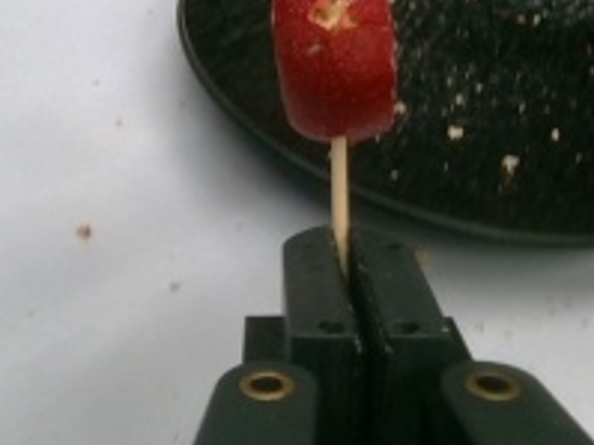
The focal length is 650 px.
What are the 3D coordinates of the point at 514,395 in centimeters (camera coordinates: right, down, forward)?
(2.1, 1.7, 6.3)

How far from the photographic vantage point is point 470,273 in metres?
0.190

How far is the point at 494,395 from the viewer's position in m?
0.064

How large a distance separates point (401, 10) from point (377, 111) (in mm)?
190

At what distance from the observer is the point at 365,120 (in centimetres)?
9.1

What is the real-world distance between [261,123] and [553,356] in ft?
0.337

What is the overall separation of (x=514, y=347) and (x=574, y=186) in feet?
0.185

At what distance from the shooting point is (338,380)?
7.3 centimetres

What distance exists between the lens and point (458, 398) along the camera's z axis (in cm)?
6.3

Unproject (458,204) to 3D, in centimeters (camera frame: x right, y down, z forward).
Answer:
(4.4, -0.5, 18.0)

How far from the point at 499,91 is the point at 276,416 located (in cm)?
20.2

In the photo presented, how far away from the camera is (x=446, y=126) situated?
0.716 feet

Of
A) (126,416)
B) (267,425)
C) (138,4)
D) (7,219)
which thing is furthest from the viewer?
(138,4)

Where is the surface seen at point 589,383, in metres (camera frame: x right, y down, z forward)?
(0.076, 0.042, 0.169)

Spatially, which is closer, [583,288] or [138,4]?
[583,288]

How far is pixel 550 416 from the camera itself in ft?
0.198

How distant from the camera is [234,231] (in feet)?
0.622

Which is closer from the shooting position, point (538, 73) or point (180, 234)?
point (180, 234)

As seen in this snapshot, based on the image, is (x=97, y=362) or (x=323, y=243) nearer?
(x=323, y=243)

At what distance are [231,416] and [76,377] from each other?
0.343 feet

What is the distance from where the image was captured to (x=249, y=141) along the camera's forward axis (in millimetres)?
216

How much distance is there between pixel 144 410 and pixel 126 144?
0.093 metres

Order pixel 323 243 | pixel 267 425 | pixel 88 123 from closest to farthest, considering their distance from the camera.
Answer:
pixel 267 425
pixel 323 243
pixel 88 123
